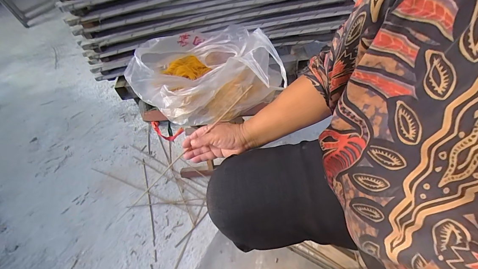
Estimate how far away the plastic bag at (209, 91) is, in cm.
56.9
